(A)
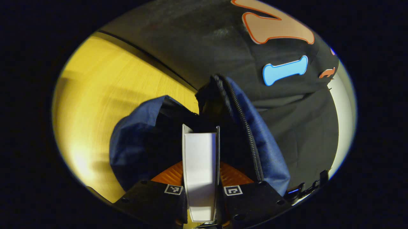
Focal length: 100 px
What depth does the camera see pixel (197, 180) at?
8.3 cm
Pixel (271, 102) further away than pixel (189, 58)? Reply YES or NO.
YES
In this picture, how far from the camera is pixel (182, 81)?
37.4 cm
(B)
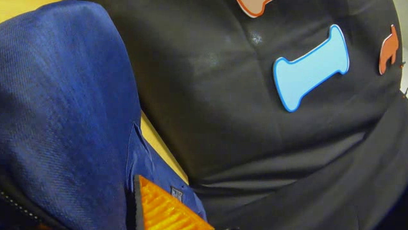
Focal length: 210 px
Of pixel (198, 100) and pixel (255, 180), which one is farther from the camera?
pixel (255, 180)
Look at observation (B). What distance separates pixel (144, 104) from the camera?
47.4 cm
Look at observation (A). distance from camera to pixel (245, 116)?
10.0 cm
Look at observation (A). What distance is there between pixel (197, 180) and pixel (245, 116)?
9.0 cm
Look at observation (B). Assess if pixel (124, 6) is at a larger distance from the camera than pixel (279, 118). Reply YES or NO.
NO
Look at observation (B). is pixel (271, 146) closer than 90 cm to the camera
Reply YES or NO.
YES
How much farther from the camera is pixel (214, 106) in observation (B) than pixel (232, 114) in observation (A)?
38.5 cm
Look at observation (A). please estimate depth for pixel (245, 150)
9.4 cm
